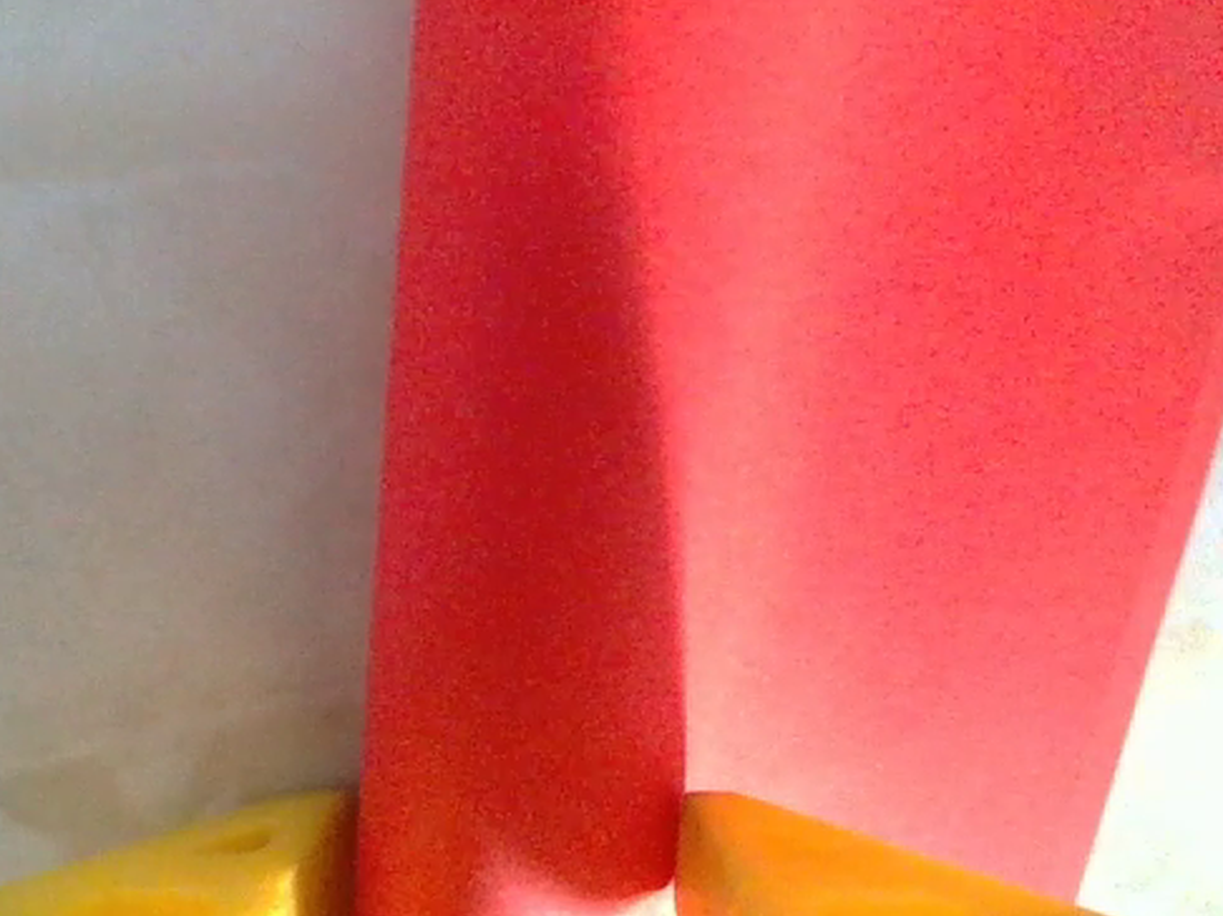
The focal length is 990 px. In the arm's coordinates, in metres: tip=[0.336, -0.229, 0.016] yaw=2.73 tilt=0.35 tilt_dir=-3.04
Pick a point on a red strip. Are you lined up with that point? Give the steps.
Red strip: at (841, 197)
Going straight down, the gripper lands at: (512, 838)
Offset right in the picture ~ 0.029 m
Offset up in the picture ~ 0.058 m
Picture right, in the arm's axes = (cos(yaw), sin(yaw)) = (cos(2.73), sin(2.73)) = (-0.916, 0.400)
Picture up, in the arm's axes = (-sin(yaw), cos(yaw)) = (-0.400, -0.916)
Move = offset right * picture right + offset up * picture up = 0.029 * (-0.916, 0.400) + 0.058 * (-0.400, -0.916) = (-0.050, -0.042) m
Goal = tip + move = (0.336, -0.229) + (-0.050, -0.042) = (0.286, -0.271) m
Distance to move = sqrt((-0.050)**2 + (-0.042)**2) = 0.065 m
Lined up (within 0.02 m)? 0.065 >= 0.02, so no
